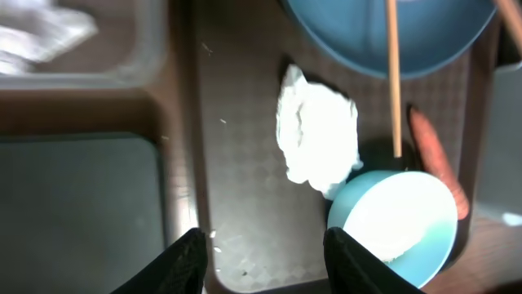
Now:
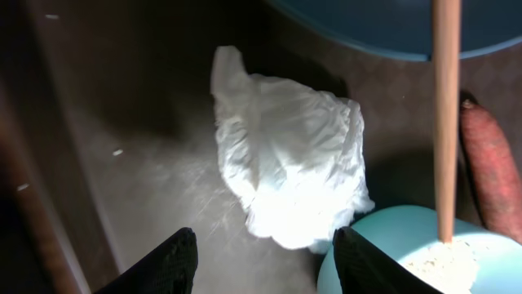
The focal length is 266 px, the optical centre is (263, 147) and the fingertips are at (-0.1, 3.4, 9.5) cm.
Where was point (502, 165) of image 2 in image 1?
[434, 147]
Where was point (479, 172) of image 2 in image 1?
[422, 151]
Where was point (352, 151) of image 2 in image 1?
[352, 127]
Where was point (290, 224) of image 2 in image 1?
[318, 171]
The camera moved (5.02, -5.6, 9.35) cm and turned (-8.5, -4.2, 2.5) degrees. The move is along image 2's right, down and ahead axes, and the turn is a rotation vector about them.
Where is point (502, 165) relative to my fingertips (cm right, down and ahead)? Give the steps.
Match in image 1: (434, 147)
Lens distortion: small
With the camera's turn undone = (434, 147) rotated by (8.5, 4.2, -2.5) degrees = (465, 98)
Shift in y = 98 − 165 = -67 px
Pixels from centre = 98 − 147 = -49 px
Depth = (focal length × move down − pixels from centre × move ahead) / shift = (266 × (-5.6) − (-49) × 9.35) / (-67) = (-1489.6 − (-458.15)) / (-67) = -1031.45 / (-67) = 15.4 cm
Right of the camera ≈ 14.0 cm
Down from the camera ≈ 1.0 cm
Offset = (right, down, depth) − fingertips = (14.0, 1.0, 15.4) − (-0.1, 3.4, 9.5) = (14.1, -2.4, 5.9) cm
Would closing now pinch that exact spot? no
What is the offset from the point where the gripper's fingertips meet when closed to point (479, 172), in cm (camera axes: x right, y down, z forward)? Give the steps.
Match in image 1: (422, 151)
Lens distortion: small
With the camera's turn undone = (422, 151) rotated by (8.5, 4.2, -2.5) degrees = (451, 103)
Shift in y = 103 − 172 = -69 px
Pixels from centre = 103 − 147 = -44 px
Depth = (focal length × move down − pixels from centre × move ahead) / shift = (266 × (-5.6) − (-44) × 9.35) / (-69) = (-1489.6 − (-411.4)) / (-69) = -1078.2 / (-69) = 15.6 cm
Right of the camera ≈ 12.8 cm
Down from the camera ≈ 1.5 cm
Offset = (right, down, depth) − fingertips = (12.8, 1.5, 15.6) − (-0.1, 3.4, 9.5) = (12.9, -1.9, 6.1) cm
Would closing now pinch that exact spot? no
